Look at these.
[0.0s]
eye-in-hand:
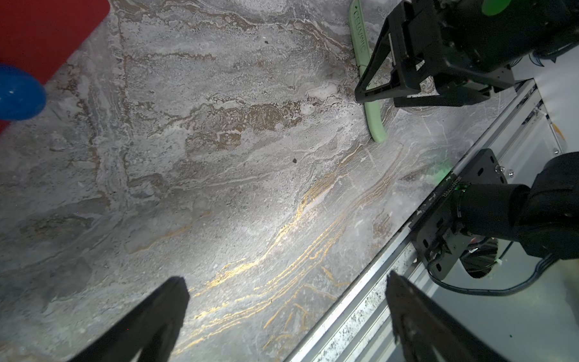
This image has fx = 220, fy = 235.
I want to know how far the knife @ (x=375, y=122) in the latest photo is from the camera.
253 millimetres.

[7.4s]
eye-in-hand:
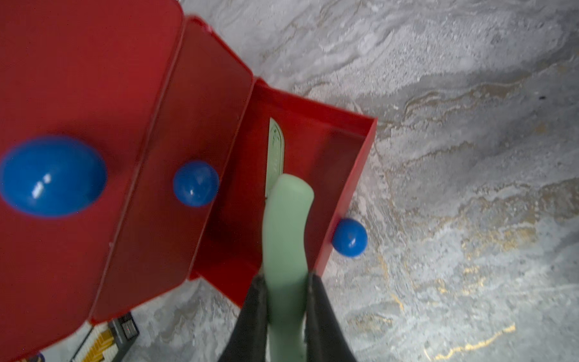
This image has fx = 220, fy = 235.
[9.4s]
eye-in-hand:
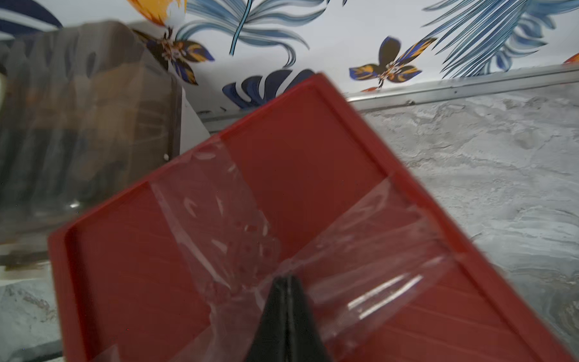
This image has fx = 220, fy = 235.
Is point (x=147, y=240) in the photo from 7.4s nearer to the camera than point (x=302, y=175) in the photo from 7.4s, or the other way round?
Point (x=147, y=240) in the photo from 7.4s.

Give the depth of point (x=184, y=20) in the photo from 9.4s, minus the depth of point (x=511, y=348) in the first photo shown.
-76 millimetres.

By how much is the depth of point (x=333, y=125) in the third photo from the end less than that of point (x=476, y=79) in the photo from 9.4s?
152 millimetres.

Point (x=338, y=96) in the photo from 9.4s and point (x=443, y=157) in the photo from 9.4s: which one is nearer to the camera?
Point (x=338, y=96) in the photo from 9.4s.

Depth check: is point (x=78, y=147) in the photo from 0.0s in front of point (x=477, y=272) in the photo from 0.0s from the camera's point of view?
Yep.

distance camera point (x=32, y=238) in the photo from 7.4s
95 millimetres.

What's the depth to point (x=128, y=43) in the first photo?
172 millimetres.

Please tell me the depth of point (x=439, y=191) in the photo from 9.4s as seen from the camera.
333 millimetres.

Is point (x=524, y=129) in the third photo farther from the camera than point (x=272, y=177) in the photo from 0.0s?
Yep.

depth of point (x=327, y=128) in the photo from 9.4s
131 millimetres.

